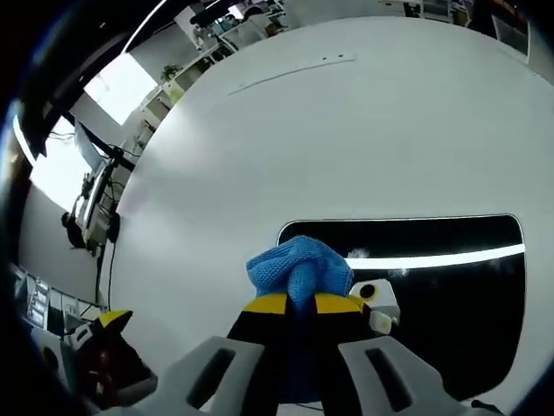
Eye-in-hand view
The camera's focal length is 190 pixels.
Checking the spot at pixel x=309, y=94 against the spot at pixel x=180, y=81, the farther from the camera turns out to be the spot at pixel x=180, y=81.
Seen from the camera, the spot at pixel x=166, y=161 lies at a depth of 38.0 cm.
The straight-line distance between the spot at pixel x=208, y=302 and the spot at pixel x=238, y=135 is 23.7 cm.
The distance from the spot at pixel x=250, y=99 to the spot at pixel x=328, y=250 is 33.3 cm.
